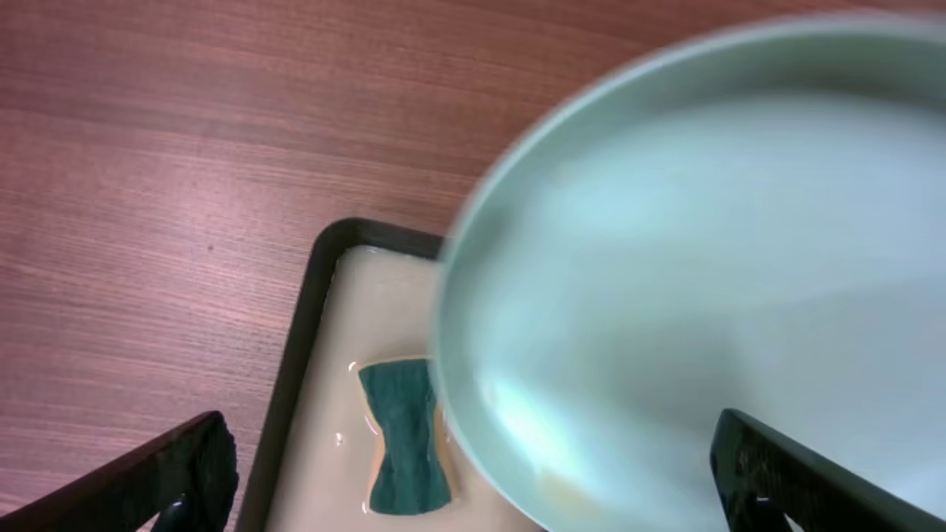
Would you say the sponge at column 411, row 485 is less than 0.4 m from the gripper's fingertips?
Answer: yes
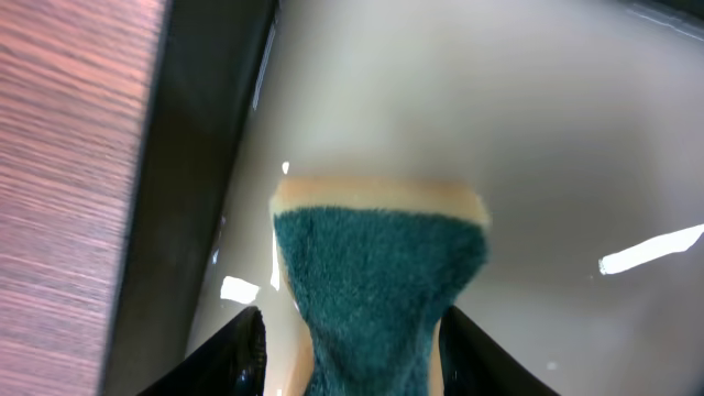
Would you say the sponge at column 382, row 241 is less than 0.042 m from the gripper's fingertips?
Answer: yes
